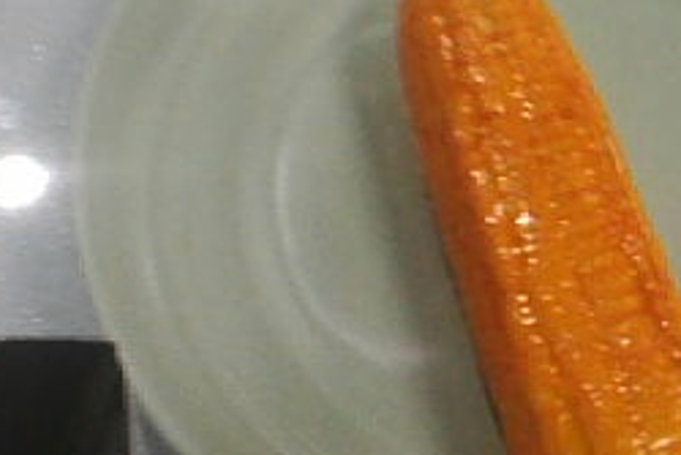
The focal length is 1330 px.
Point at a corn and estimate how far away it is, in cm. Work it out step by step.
Location: (614, 423)
Edges: (458, 291), (652, 228)
Span in pixels = sqrt((652 - 458)**2 + (291 - 228)**2) = 204 px
Real span ~ 3.8 cm
Distance = focal length * real span / span in pixels = 1330 * 3.8 / 204 = 24.8 cm
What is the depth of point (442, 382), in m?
0.267
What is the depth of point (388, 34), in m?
0.308
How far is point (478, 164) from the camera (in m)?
0.250
